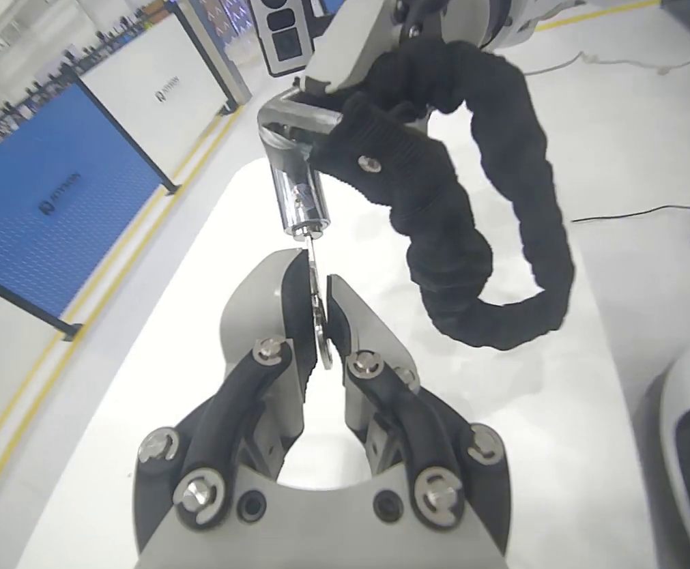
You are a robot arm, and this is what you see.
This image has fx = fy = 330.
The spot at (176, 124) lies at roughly 283.2 centimeters from the camera.
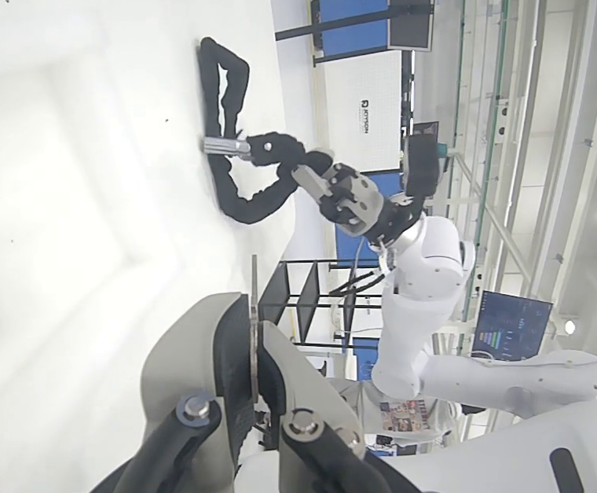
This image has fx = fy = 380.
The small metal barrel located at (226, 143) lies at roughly 43.0 centimeters from the camera.
